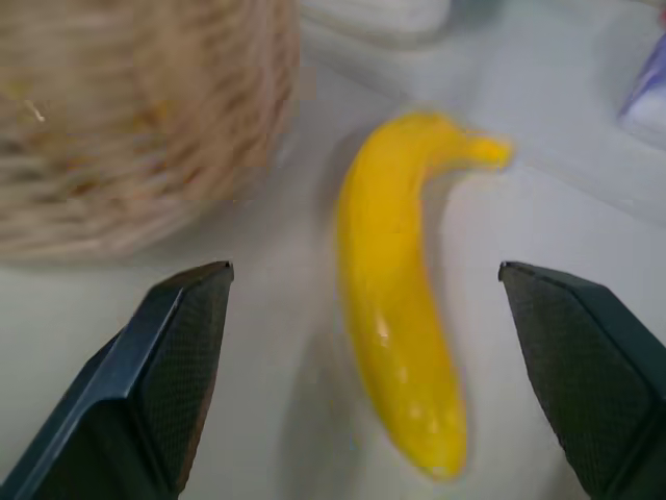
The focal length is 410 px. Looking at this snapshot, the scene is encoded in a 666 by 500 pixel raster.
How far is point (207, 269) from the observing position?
9.1 cm

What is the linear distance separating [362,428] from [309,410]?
1.7 centimetres

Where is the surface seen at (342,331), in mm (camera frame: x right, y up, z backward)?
(5, -29, -144)

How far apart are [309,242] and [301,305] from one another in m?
0.03

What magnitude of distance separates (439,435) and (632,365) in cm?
6.6

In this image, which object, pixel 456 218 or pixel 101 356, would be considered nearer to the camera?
pixel 101 356

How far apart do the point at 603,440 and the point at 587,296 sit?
2.4cm

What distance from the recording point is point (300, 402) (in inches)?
5.07

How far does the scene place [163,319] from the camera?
0.221 feet

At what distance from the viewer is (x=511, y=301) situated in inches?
3.85

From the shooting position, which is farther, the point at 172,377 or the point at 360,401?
the point at 360,401

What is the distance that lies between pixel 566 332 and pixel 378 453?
73 millimetres

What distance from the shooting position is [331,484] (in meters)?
0.12

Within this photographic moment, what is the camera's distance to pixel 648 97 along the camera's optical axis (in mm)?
207

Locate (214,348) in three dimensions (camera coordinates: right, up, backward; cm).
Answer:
(-2.4, -2.1, -8.7)

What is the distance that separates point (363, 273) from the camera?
0.430ft

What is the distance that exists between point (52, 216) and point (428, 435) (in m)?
0.12

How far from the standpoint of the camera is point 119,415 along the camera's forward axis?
5.7cm

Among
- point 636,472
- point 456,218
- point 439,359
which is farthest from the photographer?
point 456,218

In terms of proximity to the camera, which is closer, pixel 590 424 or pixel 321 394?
pixel 590 424

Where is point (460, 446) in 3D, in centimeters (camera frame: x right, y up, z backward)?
(3.8, -5.7, -11.7)

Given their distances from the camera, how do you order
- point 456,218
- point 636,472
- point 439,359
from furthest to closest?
point 456,218, point 439,359, point 636,472

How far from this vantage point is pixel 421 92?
220mm
